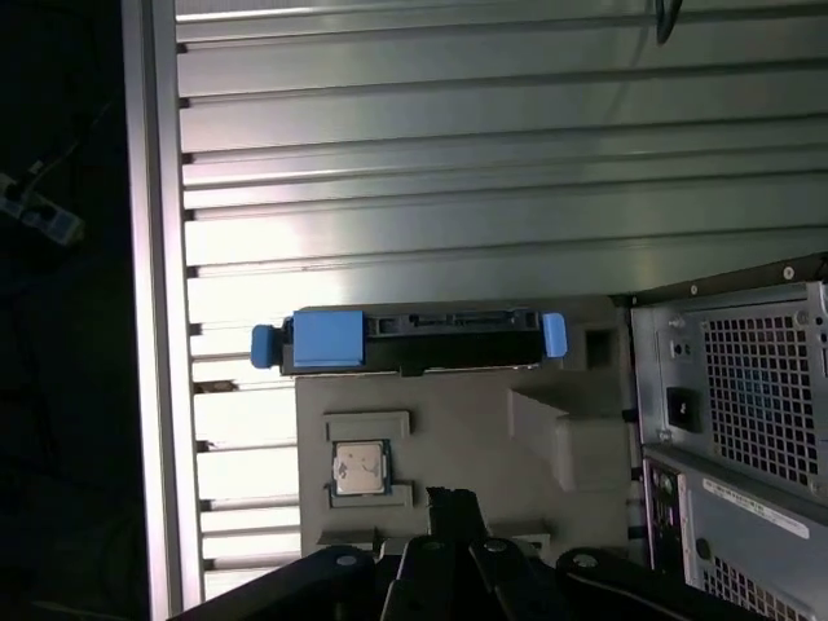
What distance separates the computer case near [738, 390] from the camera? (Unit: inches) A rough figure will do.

About 10 in.

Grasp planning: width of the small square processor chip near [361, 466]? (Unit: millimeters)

I'd estimate 36 mm.

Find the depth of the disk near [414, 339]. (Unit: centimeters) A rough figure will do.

About 20 cm.

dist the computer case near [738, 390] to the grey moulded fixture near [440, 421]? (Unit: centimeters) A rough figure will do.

Somewhere around 17 cm.

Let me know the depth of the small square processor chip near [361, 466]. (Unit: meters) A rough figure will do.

The depth is 0.33 m.

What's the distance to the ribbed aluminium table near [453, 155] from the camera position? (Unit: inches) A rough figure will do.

Roughly 14 in.

